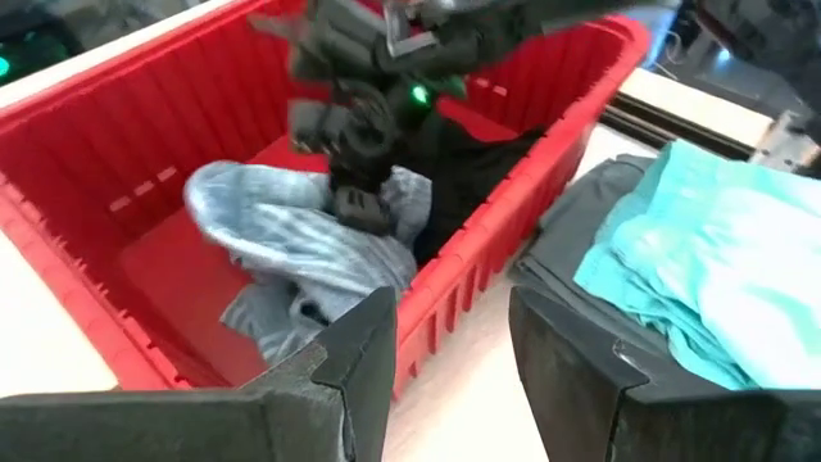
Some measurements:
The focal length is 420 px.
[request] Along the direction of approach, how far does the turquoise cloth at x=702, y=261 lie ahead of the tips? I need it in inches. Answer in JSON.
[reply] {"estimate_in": 11}
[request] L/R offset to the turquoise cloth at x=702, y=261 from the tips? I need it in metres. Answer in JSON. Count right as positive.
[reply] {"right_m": 0.27}
